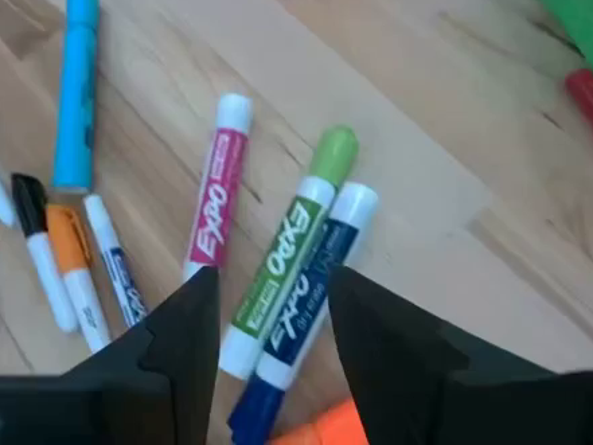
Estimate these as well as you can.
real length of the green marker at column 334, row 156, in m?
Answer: ~0.121m
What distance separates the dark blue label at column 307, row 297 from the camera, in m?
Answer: ~0.183m
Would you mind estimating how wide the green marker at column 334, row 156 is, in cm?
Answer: ~1.4cm
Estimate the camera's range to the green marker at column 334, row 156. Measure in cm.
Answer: ~19.8cm
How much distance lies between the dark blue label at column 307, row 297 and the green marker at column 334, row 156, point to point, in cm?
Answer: ~6.4cm
